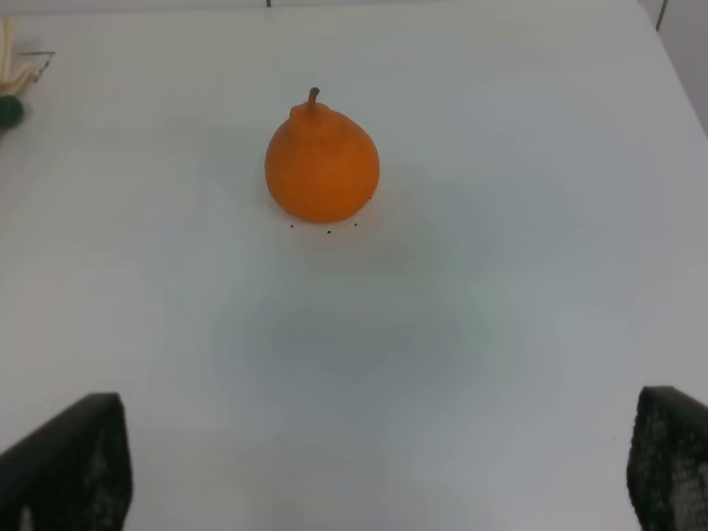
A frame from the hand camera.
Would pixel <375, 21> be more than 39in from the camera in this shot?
no
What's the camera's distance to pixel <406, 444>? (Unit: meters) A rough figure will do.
approx. 0.37m
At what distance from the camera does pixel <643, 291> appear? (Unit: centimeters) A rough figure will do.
approx. 44cm
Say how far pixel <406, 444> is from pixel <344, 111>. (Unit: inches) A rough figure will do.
approx. 12in
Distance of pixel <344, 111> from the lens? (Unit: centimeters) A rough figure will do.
approx. 57cm
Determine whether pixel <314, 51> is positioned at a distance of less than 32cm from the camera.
no
